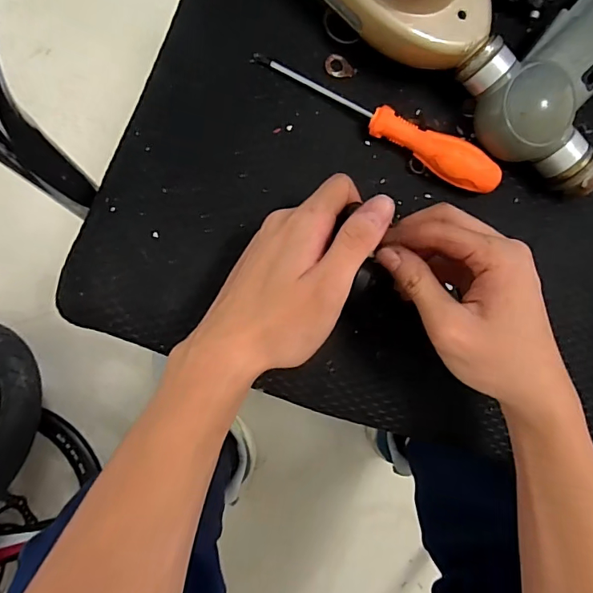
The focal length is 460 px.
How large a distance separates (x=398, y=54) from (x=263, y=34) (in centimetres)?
10.2

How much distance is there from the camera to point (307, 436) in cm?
84.8

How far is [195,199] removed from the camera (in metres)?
0.327

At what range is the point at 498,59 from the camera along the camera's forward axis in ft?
0.966

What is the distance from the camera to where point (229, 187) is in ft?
1.077

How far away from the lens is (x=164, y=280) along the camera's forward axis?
1.087ft

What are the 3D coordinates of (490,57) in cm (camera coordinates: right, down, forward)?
(13.4, -16.6, 29.1)

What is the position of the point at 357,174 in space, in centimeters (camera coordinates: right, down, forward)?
(4.7, -9.4, 34.1)

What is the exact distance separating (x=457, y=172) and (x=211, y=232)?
0.603 feet

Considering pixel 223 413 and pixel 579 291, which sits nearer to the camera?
pixel 223 413

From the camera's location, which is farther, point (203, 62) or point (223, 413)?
point (203, 62)

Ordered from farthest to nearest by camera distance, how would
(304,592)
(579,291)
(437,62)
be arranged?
(304,592) → (579,291) → (437,62)

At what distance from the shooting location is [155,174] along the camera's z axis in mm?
329

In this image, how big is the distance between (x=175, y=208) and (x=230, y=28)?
14.1 centimetres

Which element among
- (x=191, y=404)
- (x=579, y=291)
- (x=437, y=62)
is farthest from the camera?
(x=579, y=291)

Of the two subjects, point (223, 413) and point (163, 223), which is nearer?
point (223, 413)

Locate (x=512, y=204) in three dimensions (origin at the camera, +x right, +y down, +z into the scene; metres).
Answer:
(0.173, -0.073, 0.347)

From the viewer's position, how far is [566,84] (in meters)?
0.301

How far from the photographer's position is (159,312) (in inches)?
13.15

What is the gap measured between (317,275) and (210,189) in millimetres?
135

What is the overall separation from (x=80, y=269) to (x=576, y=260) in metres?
0.376

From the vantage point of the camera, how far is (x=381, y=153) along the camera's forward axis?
34.0 centimetres

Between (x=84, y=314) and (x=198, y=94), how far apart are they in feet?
0.582
